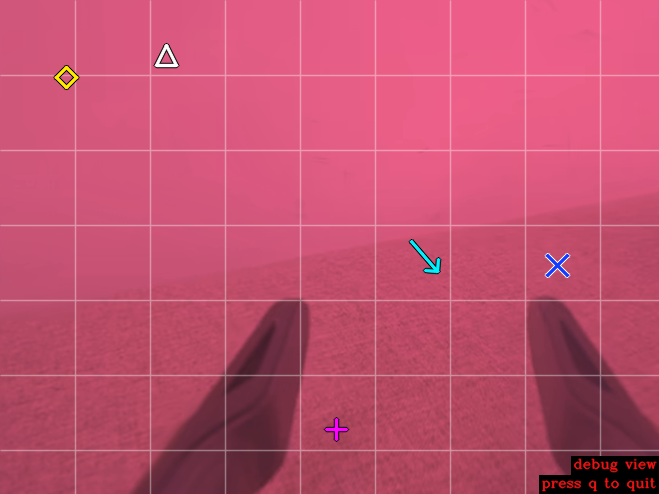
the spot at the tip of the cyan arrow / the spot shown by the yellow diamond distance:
26.0 cm.
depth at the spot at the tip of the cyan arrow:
24.2 cm.
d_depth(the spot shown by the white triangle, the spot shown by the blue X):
14.0 cm.
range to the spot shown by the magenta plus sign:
15.8 cm.
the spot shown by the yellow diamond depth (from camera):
36.6 cm.
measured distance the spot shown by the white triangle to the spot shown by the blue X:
27.6 cm.
